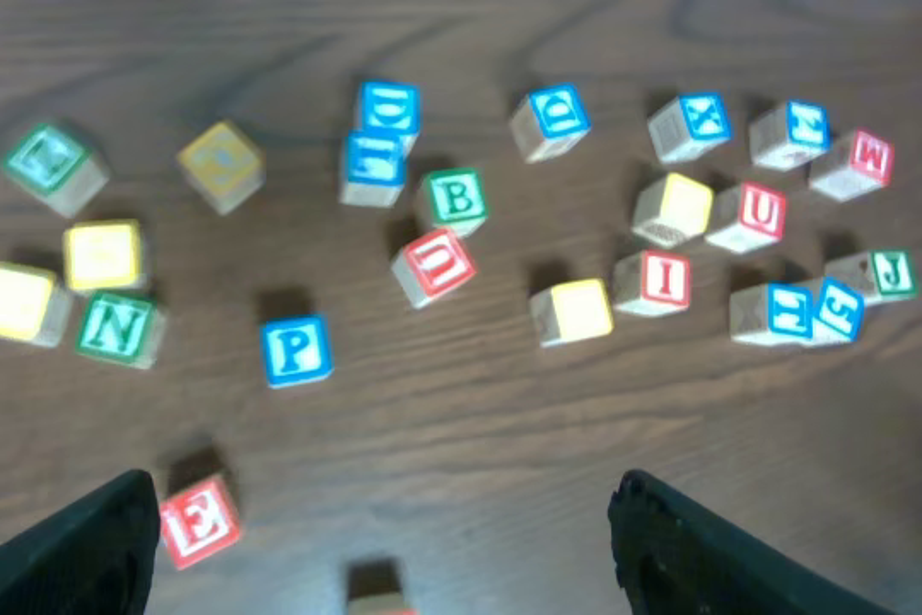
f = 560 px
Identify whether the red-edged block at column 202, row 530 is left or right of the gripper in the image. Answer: left
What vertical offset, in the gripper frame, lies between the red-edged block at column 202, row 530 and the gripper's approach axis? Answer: 0.128 metres down
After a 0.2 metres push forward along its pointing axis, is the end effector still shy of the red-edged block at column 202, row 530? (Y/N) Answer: N
